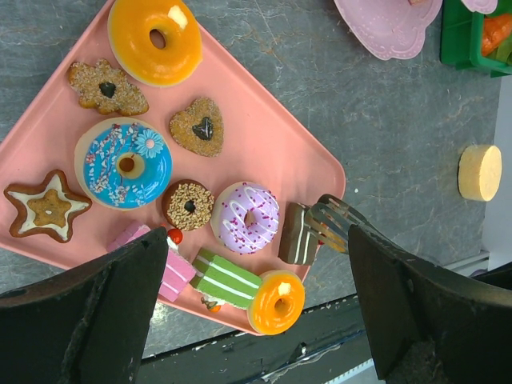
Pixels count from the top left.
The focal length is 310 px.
> Lateral offset, tool tip to the plastic tray at pixel (x=270, y=151)?
0.013 metres right
> The distance from the gripper fingertips to the blue-glazed toy donut at pixel (x=123, y=160) is what?
a. 1.280 metres b. 0.621 metres c. 0.146 metres d. 0.301 metres
c.
> Would the gripper still be short of the big toy donut at pixel (x=244, y=222) after advancing 0.2 metres in the direction it points?
a. No b. Yes
a.
> Estimate the left/right move needed to align the gripper with the star-shaped toy cookie at pixel (x=49, y=207).
a. 0.141 metres right b. 0.141 metres left
b.
> The big toy donut at pixel (x=244, y=222) left of the gripper?
a. No b. Yes
b.
